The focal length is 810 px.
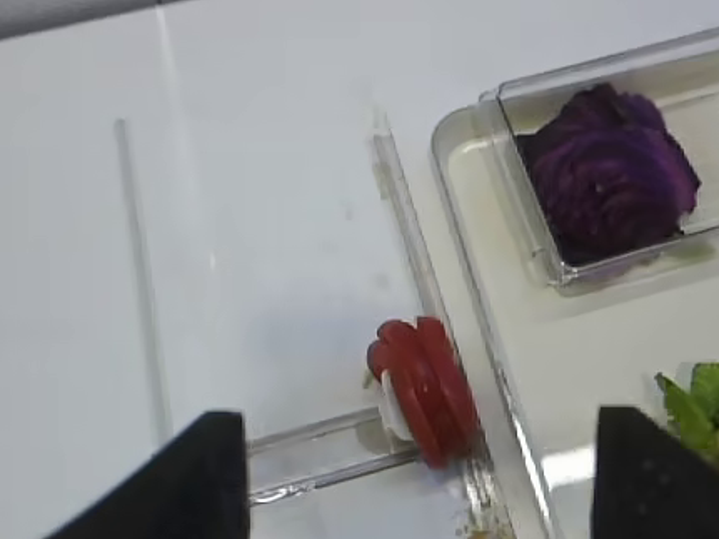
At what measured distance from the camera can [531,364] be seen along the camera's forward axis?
478 millimetres

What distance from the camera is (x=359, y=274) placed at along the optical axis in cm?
51.7

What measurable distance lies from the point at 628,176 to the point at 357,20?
0.24 m

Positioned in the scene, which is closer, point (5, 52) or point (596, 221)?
point (596, 221)

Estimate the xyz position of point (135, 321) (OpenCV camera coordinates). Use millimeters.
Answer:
(-138, 32, 519)

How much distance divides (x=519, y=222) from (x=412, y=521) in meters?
0.20

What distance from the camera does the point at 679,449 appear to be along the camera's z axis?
0.326 feet

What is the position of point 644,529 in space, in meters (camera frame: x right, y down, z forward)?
(0.034, 0.031, 0.095)

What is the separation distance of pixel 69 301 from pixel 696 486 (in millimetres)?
492

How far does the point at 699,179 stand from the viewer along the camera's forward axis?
0.52 m

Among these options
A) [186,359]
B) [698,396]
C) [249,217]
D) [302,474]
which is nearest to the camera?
[698,396]

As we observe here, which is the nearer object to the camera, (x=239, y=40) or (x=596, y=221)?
(x=596, y=221)

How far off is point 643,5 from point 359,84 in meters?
0.21

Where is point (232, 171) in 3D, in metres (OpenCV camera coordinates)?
(-0.085, -0.066, 0.559)

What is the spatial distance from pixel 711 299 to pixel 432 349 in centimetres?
18.4

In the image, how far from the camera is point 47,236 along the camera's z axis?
0.55 metres

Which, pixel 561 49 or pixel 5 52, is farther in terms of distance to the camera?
pixel 5 52

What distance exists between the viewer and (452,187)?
1.756ft

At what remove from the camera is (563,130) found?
1.649 ft

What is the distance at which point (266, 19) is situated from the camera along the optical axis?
24.17 inches

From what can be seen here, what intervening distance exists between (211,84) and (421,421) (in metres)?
0.31

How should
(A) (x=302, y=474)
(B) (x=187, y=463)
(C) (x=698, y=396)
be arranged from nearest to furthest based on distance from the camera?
(B) (x=187, y=463), (C) (x=698, y=396), (A) (x=302, y=474)

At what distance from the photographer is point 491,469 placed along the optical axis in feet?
1.50
